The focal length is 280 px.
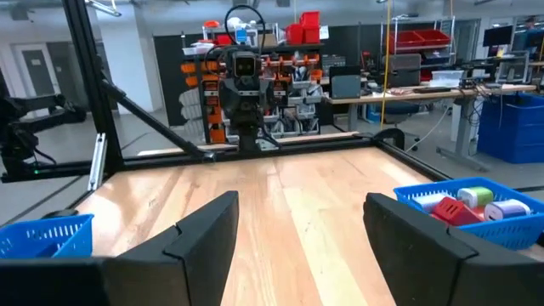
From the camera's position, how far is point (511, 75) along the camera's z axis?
5353 millimetres

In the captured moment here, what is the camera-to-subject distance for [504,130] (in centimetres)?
270.4

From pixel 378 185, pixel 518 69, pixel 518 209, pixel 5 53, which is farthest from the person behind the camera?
pixel 518 69

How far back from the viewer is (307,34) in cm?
227.0

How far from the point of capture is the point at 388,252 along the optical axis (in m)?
0.09

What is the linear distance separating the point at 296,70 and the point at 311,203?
6.442ft

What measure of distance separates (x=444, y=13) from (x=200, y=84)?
193.10 inches

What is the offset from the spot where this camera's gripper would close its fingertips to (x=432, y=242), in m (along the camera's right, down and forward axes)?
(0.028, 0.003, -0.044)

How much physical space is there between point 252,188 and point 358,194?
0.21 meters

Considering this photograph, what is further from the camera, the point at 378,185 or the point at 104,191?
the point at 104,191

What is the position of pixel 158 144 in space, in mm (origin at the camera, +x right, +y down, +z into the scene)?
(-1479, -118, 3529)

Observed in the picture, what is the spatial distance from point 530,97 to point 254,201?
3.32m

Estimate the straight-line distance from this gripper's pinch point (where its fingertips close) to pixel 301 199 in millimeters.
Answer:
421

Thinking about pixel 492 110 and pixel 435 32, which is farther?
pixel 435 32

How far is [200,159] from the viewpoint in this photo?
0.75 m

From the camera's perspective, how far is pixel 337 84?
2305 millimetres

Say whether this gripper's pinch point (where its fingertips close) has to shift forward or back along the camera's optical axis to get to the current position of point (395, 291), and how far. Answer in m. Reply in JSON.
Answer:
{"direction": "back", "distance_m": 0.027}

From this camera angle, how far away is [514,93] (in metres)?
2.62

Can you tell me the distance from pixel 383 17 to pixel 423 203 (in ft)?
16.93

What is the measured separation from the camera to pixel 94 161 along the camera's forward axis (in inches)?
25.89

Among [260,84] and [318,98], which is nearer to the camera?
[260,84]

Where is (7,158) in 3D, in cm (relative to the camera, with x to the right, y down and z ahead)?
(-67.5, 1.1, 69.0)

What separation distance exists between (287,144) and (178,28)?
15.034ft

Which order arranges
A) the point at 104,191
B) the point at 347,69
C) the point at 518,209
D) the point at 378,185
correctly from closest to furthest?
the point at 518,209, the point at 378,185, the point at 104,191, the point at 347,69

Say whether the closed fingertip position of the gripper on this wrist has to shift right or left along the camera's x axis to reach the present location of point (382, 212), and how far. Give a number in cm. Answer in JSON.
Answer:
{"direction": "right", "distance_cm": 2.5}

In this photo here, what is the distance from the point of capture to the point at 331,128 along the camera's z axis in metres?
3.54

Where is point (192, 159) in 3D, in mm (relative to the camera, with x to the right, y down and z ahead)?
(-221, 14, 750)
